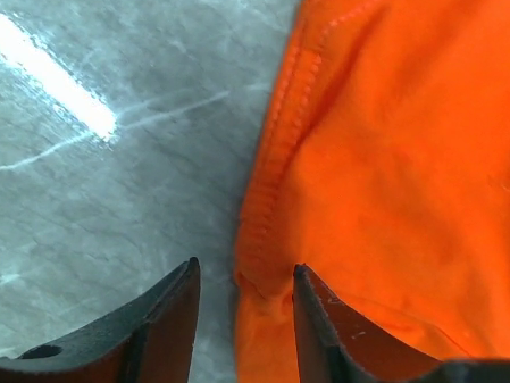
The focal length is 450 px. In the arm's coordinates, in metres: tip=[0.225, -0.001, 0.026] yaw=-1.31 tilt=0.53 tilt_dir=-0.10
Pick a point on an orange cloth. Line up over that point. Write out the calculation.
Orange cloth: pixel (442, 165)
Going straight down, the gripper lands at: (238, 251)
Error right in the image ≈ 0.075 m
Error up in the image ≈ 0.031 m
Image right, in the arm's axes = (cos(yaw), sin(yaw)) = (cos(-1.31), sin(-1.31)) = (0.258, -0.966)
Image up, in the arm's axes = (-sin(yaw), cos(yaw)) = (0.966, 0.258)
Move = error right * image right + error up * image up = 0.075 * (0.258, -0.966) + 0.031 * (0.966, 0.258) = (0.049, -0.064) m
Goal = tip + move = (0.225, -0.001) + (0.049, -0.064) = (0.274, -0.065) m
Length of the move = sqrt(0.049^2 + (-0.064)^2) = 0.081 m
Lined up to begin with (within 0.02 m)? 0.081 >= 0.02, so no
